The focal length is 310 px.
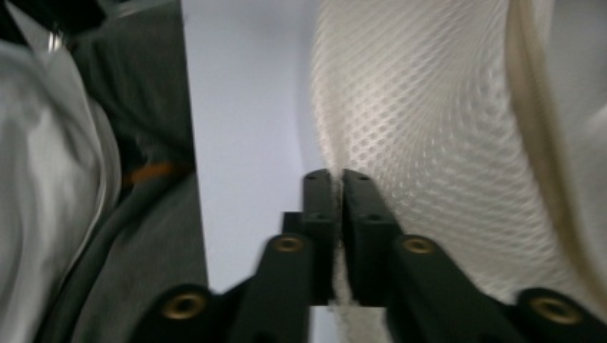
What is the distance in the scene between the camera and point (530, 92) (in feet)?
0.394

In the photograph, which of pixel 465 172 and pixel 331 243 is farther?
pixel 465 172

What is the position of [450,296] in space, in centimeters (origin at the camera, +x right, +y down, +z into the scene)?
(2.6, 2.2, 5.4)

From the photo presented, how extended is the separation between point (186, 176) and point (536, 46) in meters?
0.253

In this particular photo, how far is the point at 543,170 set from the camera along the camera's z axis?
11.8 cm

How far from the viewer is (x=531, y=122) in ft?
0.394

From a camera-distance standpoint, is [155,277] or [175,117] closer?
[155,277]

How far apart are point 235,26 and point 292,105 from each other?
60mm

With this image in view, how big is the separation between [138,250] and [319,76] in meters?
0.204

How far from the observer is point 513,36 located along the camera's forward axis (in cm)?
12.1

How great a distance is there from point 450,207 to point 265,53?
0.360ft

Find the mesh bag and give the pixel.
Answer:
(430, 143)

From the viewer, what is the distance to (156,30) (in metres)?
0.302

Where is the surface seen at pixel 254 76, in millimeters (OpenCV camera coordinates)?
(-24, -46, 150)

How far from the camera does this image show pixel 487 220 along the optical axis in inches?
4.66

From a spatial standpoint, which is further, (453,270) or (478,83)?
(478,83)

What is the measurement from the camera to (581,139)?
12.9 centimetres

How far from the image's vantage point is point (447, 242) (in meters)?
0.119
